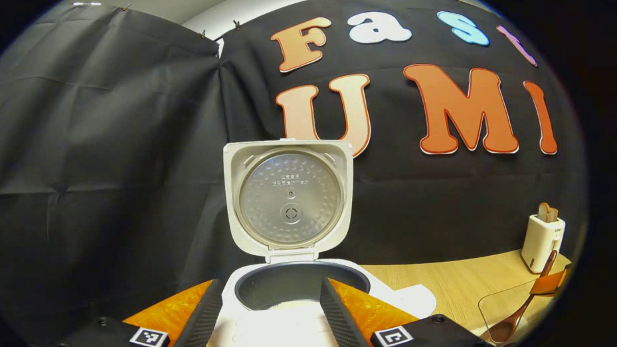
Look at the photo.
How much distance separates the camera from point (176, 291)?
[1] 51.5 cm [2] 27.1 cm
1
If I'm looking through this camera, how far away is the dark inner pot located at (275, 284)?
[1] 67.4 cm [2] 34.2 cm
2
Figure out whether point (277, 294) or point (104, 195) is nearer the camera.
[1] point (277, 294) [2] point (104, 195)
1
Is point (325, 236) further back in the scene than point (345, 91)?
[1] Yes [2] No
2
In this picture, how far from the camera is point (280, 199)?
[1] 39.5 cm [2] 8.3 cm [3] 3.8 cm [4] 18.1 cm
1
What is the distance between point (176, 291) and the dark inner pot located at (275, 284), measured point to point?
[1] 47.3 cm [2] 207.3 cm [3] 22.6 cm [4] 99.0 cm
1
Could you tell me how far apart point (277, 294) and point (280, 199) really are?
[1] 13.7 cm [2] 21.2 cm
2
What's the range from the camera to point (117, 264)?
[1] 24.9 cm [2] 37.4 cm
2
